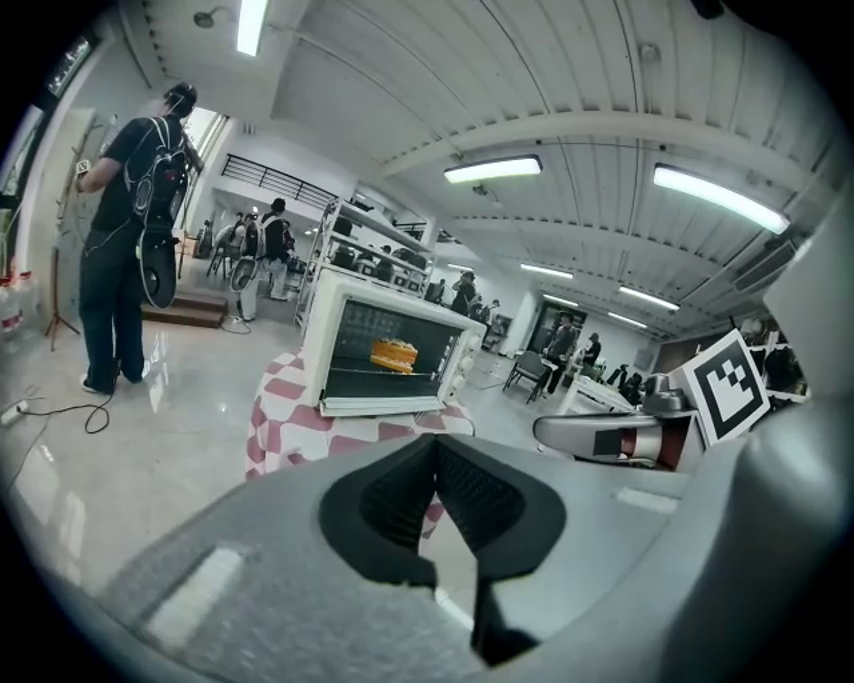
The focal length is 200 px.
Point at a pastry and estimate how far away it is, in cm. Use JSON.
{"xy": [392, 355], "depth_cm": 49.1}
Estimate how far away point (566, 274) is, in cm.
367.5
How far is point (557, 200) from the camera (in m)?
2.224
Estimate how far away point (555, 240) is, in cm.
321.6
